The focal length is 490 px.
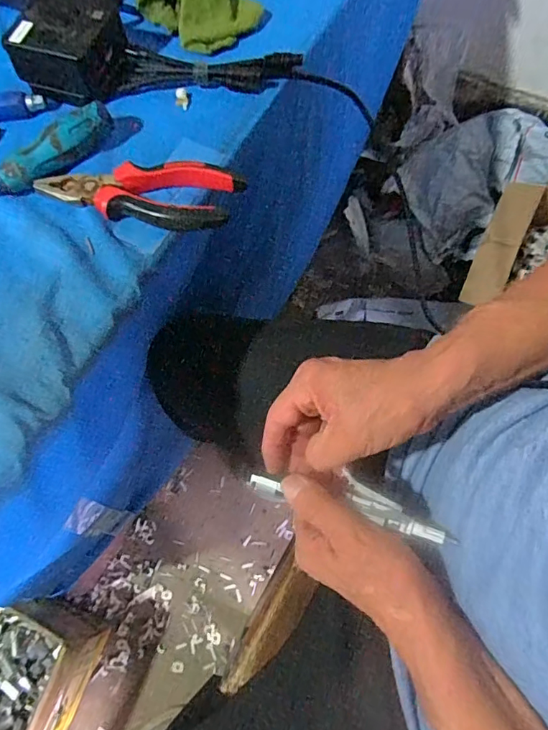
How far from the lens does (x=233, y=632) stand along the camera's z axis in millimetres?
830

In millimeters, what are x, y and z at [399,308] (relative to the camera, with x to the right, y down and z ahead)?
(257, -114, 1038)

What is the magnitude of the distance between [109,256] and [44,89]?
0.608 ft

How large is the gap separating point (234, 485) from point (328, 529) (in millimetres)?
641

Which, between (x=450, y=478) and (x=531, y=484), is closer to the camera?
(x=531, y=484)

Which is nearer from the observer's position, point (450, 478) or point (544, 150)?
point (450, 478)

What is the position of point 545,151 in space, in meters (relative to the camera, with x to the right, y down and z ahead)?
(0.474, -0.373, 0.913)

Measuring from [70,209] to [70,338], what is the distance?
0.113m

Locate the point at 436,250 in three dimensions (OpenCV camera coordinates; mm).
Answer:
(318, -224, 1001)

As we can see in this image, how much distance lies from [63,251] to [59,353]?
86mm

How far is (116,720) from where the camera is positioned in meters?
0.779

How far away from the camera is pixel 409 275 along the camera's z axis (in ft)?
3.327

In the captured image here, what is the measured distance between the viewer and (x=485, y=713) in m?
0.263

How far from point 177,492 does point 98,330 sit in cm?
62.6

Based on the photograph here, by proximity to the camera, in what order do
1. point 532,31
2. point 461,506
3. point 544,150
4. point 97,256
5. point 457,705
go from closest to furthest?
point 457,705 < point 461,506 < point 97,256 < point 532,31 < point 544,150

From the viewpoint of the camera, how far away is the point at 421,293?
102.6 centimetres

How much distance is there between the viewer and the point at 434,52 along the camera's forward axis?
836 millimetres

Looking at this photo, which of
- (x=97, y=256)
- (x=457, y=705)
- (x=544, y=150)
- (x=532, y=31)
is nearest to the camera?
(x=457, y=705)

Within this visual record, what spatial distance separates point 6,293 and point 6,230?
0.058 metres

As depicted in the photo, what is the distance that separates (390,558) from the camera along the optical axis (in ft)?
0.972

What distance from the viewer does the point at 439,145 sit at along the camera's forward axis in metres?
0.934

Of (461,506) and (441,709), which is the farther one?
(461,506)

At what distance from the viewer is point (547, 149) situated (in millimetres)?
911
